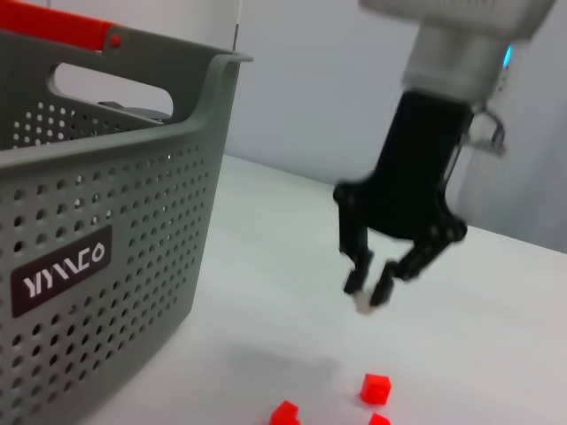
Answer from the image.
Which way the grey-green perforated plastic storage bin at pixel <107, 203> moves to reach the small red block at pixel <376, 387>, left or right in the image: right.
Toward the grey-green perforated plastic storage bin at pixel <107, 203>, the small red block at pixel <376, 387> must move in the image in this vertical direction: up.
